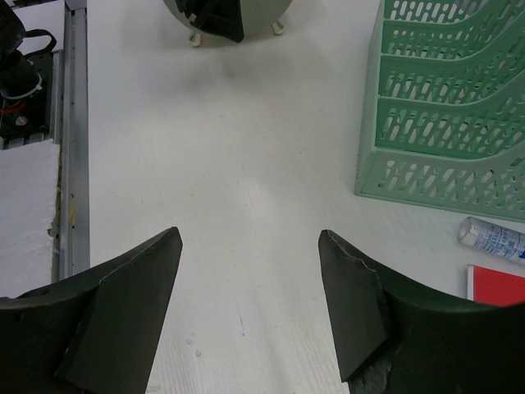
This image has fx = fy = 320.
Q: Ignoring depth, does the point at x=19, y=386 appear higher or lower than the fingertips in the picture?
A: lower
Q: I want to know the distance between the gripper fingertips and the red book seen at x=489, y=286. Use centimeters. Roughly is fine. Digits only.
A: 30
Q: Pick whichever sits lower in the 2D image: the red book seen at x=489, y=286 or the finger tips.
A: the red book seen at x=489, y=286
